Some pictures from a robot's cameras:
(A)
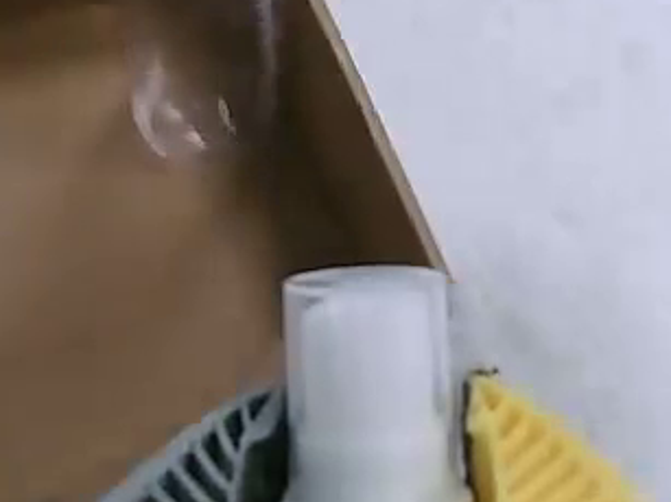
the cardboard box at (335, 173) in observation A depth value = 0.282m
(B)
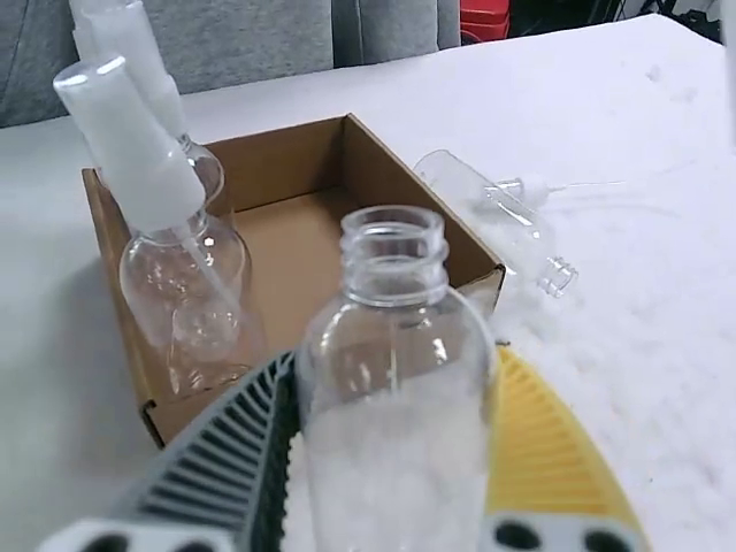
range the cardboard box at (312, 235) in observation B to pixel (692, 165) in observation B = 0.335m
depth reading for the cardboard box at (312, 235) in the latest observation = 0.371m
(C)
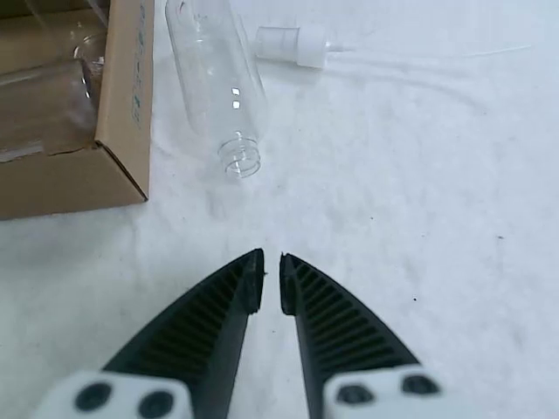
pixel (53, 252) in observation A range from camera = 0.296m
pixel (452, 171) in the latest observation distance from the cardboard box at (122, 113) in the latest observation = 0.199m
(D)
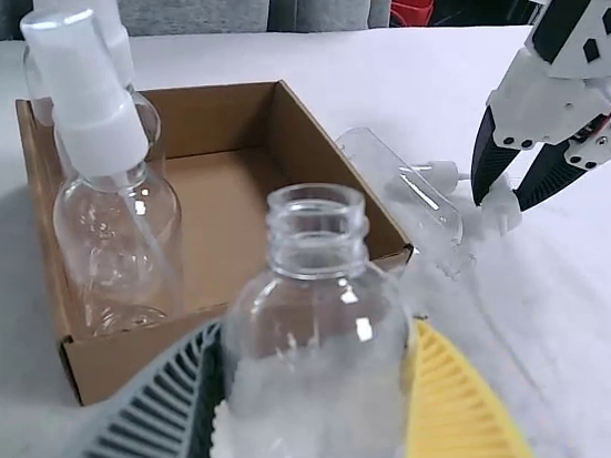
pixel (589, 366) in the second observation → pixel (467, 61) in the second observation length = 0.452m
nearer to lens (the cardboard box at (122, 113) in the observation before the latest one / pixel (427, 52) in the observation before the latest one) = the cardboard box at (122, 113) in the observation before the latest one
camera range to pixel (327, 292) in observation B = 0.330m
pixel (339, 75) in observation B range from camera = 0.582m
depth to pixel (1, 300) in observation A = 0.289m
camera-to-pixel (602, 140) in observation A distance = 0.310m
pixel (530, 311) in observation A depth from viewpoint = 0.283m
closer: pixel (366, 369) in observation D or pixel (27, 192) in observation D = pixel (366, 369) in observation D
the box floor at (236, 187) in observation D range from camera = 0.377m
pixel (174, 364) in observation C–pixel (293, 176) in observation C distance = 0.175m
